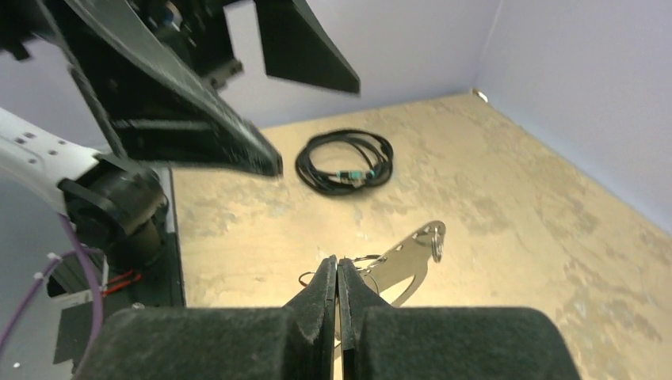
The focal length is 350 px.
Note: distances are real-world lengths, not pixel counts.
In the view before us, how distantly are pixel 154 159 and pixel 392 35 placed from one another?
65.7cm

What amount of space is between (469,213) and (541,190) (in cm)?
16.1

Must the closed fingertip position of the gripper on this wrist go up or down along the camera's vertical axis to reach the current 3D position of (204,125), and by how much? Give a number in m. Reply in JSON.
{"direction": "up", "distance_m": 0.057}

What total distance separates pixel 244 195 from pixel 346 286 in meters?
0.48

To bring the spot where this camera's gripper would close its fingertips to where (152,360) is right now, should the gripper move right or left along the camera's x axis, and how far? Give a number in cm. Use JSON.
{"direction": "left", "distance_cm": 1.6}

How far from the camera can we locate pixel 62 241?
18.34 inches

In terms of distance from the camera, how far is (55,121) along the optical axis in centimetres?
57.7

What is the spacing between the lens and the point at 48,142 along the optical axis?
35.6 cm

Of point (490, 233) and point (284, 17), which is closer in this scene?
point (284, 17)

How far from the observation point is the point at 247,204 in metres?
0.54

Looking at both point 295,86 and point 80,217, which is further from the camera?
point 295,86

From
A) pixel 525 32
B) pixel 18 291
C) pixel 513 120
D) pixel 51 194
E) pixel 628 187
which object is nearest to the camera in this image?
pixel 51 194

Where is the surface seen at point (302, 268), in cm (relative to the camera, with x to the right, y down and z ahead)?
(-5.4, 9.9, 46.1)

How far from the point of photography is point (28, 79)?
1.726 ft

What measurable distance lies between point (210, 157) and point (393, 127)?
0.60 m

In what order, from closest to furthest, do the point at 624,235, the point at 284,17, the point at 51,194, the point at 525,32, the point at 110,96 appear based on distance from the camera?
the point at 110,96 → the point at 284,17 → the point at 51,194 → the point at 624,235 → the point at 525,32

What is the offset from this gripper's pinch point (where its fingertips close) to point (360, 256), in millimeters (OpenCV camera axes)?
(28, 60, 331)

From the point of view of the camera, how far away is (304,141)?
2.210 feet

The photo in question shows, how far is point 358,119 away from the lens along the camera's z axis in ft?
2.43

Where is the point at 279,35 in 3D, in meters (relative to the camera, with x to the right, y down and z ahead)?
(-0.040, -0.102, 0.219)

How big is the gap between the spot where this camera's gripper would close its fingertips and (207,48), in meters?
0.16

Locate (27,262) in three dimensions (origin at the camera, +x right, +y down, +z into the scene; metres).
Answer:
(-0.408, 0.088, 0.440)

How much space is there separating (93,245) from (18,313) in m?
0.13

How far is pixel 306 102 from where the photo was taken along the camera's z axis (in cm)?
72.7

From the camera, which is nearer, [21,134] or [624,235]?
[21,134]

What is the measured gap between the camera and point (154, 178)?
0.39 meters
